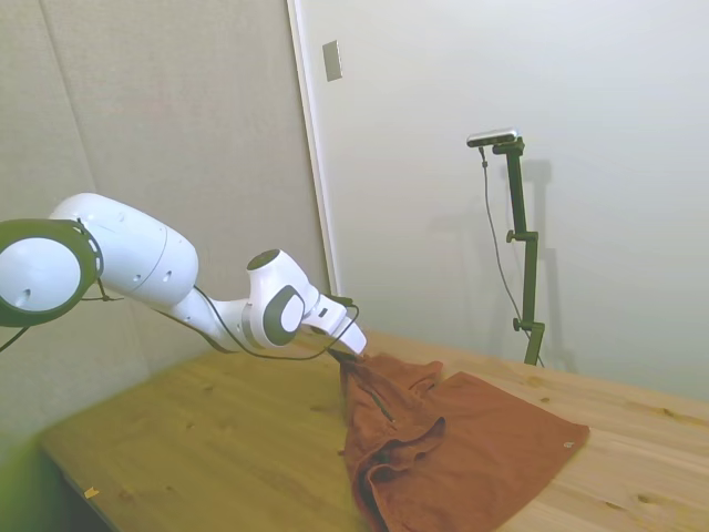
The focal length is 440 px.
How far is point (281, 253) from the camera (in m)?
0.798
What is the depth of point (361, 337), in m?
0.857
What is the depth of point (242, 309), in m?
0.762
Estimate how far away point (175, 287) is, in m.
0.578
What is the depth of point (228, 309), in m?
0.783
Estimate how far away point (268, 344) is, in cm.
74.9
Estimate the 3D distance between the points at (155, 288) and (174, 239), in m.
0.067
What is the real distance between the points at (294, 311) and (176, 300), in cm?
21.3
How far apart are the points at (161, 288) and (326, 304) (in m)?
0.348
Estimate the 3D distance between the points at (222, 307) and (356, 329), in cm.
25.5
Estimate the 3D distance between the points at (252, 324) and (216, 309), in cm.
8.5
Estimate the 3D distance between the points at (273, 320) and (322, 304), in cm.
14.7
